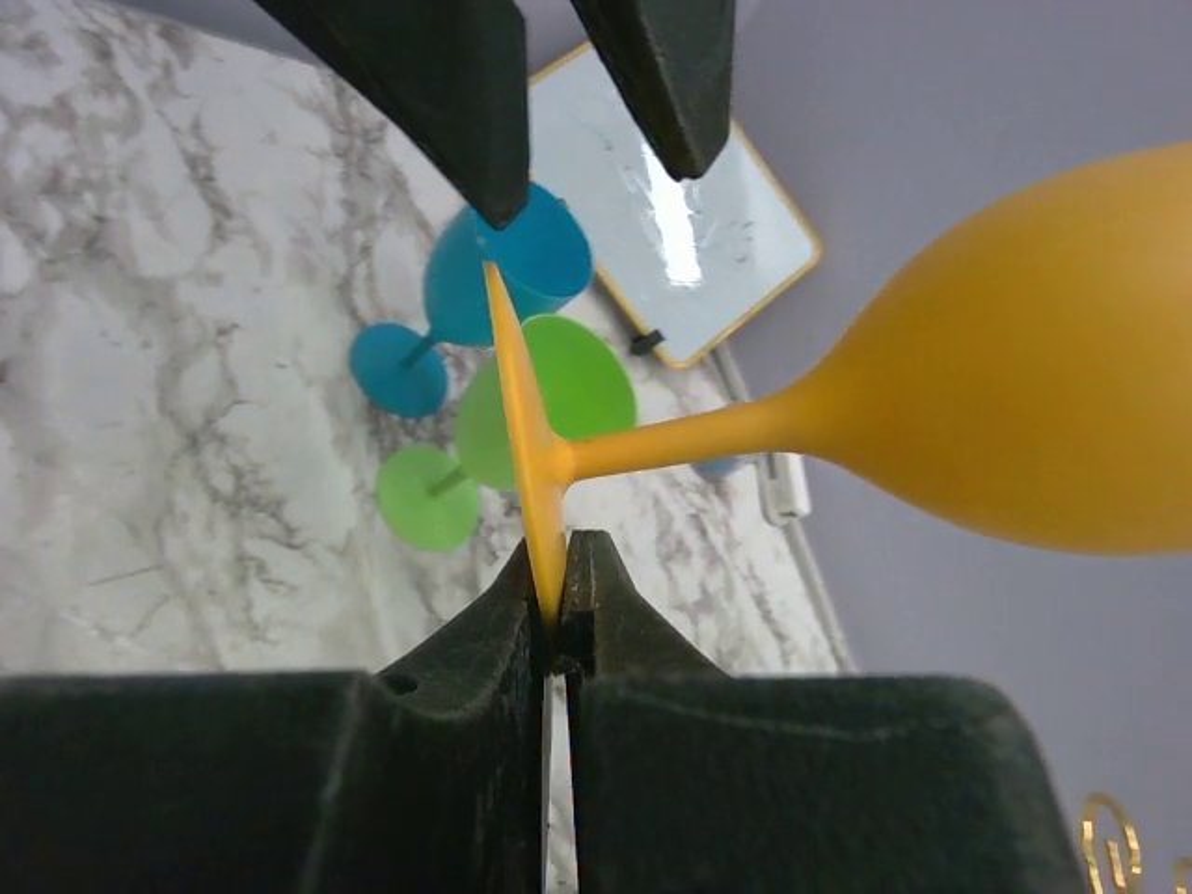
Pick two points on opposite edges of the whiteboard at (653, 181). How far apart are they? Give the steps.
Physical size: about 29.7 cm
Edges: (565, 58), (750, 315)
Size in the image = sqrt((750 - 565)^2 + (315 - 58)^2) = 317 px
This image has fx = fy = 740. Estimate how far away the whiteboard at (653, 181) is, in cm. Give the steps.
Depth = focal length * physical size / size in the image = 740 * 29.7 / 317 = 69.3 cm
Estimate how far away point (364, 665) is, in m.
0.42
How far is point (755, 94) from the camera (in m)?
0.78
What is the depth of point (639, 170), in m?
0.69
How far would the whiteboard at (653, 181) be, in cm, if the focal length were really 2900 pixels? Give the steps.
Depth = focal length * physical size / size in the image = 2900 * 29.7 / 317 = 271.7 cm
